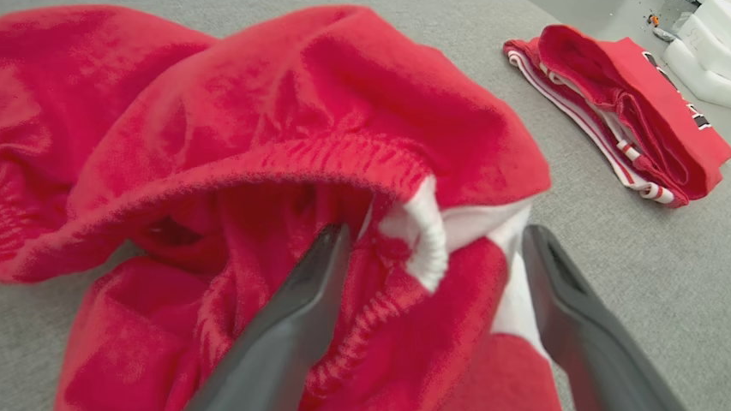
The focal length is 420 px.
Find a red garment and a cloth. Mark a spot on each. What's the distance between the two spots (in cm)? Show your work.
Red garment: pixel (93, 128), depth: about 12.1 cm
Cloth: pixel (600, 77), depth: about 30.6 cm
Gap in the image plane: about 23.8 cm
Depth gap = 30.6 - 12.1 = 18.5 cm
Straight-line distance = sqrt(gap in the image plane^2 + depth gap^2) = sqrt(23.8^2 + 18.5^2) = 30.1 cm
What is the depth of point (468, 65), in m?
0.319
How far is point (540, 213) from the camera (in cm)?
23.8
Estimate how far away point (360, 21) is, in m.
0.098
